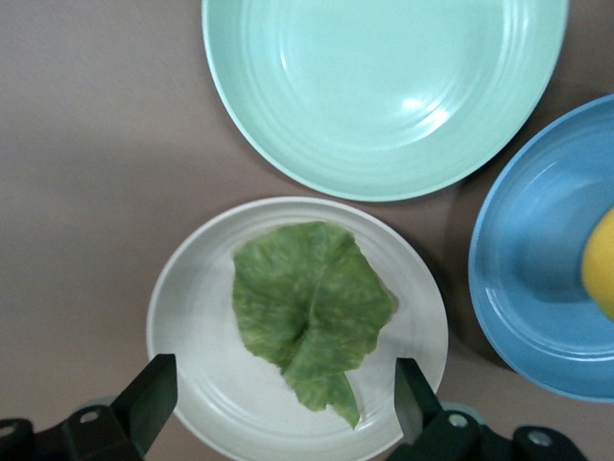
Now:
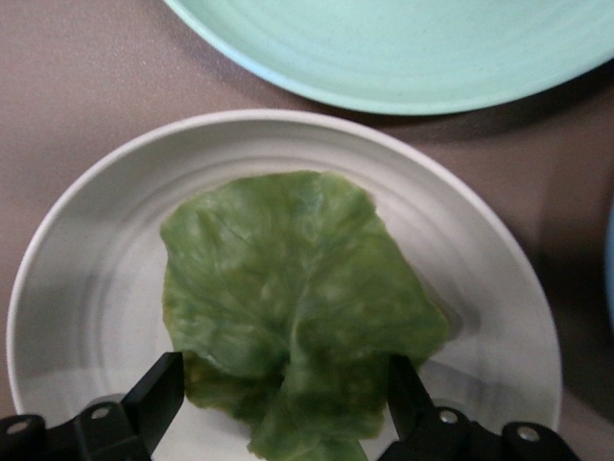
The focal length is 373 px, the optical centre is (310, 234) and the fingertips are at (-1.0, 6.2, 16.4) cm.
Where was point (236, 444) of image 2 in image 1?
[274, 379]
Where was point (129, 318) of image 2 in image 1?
[210, 305]
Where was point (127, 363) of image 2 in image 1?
[205, 331]
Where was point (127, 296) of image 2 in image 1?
[209, 292]
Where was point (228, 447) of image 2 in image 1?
[269, 381]
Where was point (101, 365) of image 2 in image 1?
[190, 331]
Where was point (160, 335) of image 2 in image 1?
[229, 315]
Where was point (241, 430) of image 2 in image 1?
[277, 370]
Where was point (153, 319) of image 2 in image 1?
[224, 305]
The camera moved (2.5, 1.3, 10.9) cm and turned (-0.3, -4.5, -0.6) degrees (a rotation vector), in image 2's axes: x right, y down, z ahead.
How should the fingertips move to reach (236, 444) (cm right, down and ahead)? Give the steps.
In image 1: (274, 379)
Lens distortion: small
Corrected for the turn = (274, 379) rotated by (0.3, 4.5, 0.6) degrees = (302, 376)
Parallax in y = 376 - 444 = -68 px
Pixels from centre = 376 - 234 = 142 px
Depth = (focal length * move down - pixels from centre * move ahead) / parallax = (373 * 1.3 - 142 * 10.9) / (-68) = (484.9 - 1547.8) / (-68) = -1062.9 / (-68) = 15.6 cm
Right of the camera = (x - centre x) * depth / focal length = (236 - 310) * 15.6 / 373 = -3.1 cm
Down from the camera = (y - centre y) * depth / focal length = (444 - 234) * 15.6 / 373 = 8.8 cm
Offset = (right, down, depth) - fingertips = (-3.1, 8.8, 15.6) - (-1.0, 6.2, 16.4) = (-2.1, 2.6, -0.8) cm
If I closed now, would that point be between the fingertips? no
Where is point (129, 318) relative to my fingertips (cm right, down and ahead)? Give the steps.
In image 1: (210, 305)
Lens distortion: small
Corrected for the turn = (210, 305) rotated by (0.3, 4.5, 0.6) degrees = (240, 301)
Parallax in x = 240 - 129 = 111 px
Pixels from centre = 240 - 310 = -70 px
Depth = (focal length * move right - pixels from centre * move ahead) / parallax = (373 * 2.5 - (-70) * 10.9) / 111 = (932.5 - (-763)) / 111 = 1695.5 / 111 = 15.3 cm
Right of the camera = (x - centre x) * depth / focal length = (129 - 310) * 15.3 / 373 = -7.4 cm
Down from the camera = (y - centre y) * depth / focal length = (318 - 234) * 15.3 / 373 = 3.4 cm
Offset = (right, down, depth) - fingertips = (-7.4, 3.4, 15.3) - (-1.0, 6.2, 16.4) = (-6.4, -2.8, -1.1) cm
If I closed now, would that point be between the fingertips? no
